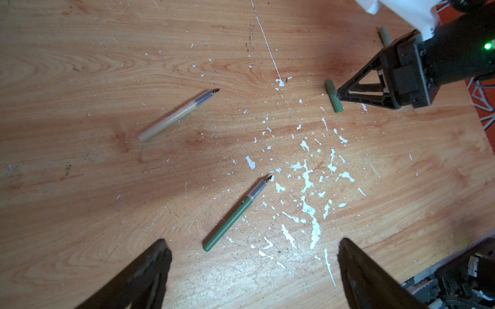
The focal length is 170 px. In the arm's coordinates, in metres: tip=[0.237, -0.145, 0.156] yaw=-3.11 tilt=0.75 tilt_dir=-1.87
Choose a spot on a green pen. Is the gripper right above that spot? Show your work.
Green pen: at (255, 192)
Going straight down, the gripper lands at: (219, 216)
Error right in the picture: about 0.047 m
Error up in the picture: about 0.029 m
Picture right, in the arm's axes = (cos(yaw), sin(yaw)) = (cos(-3.11), sin(-3.11)) = (-1.000, -0.032)
Picture up, in the arm's axes = (-sin(yaw), cos(yaw)) = (0.032, -1.000)
Move = error right * picture right + error up * picture up = 0.047 * (-1.000, -0.032) + 0.029 * (0.032, -1.000) = (-0.046, -0.031) m
New position = tip + move = (0.237, -0.145) + (-0.046, -0.031) = (0.191, -0.176) m
Distance to move = sqrt((-0.046)^2 + (-0.031)^2) = 0.055 m
Lined up (within 0.02 m)? 0.055 >= 0.02, so no
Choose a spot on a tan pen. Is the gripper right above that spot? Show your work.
Tan pen: at (189, 106)
Going straight down, the gripper lands at: (219, 216)
Error right in the picture: about -0.046 m
Error up in the picture: about 0.136 m
Picture right, in the arm's axes = (cos(yaw), sin(yaw)) = (cos(-3.11), sin(-3.11)) = (-1.000, -0.032)
Picture up, in the arm's axes = (-sin(yaw), cos(yaw)) = (0.032, -1.000)
Move = error right * picture right + error up * picture up = -0.046 * (-1.000, -0.032) + 0.136 * (0.032, -1.000) = (0.050, -0.135) m
New position = tip + move = (0.237, -0.145) + (0.050, -0.135) = (0.287, -0.280) m
Distance to move = sqrt(0.050^2 + (-0.135)^2) = 0.144 m
Lined up (within 0.02 m)? 0.144 >= 0.02, so no
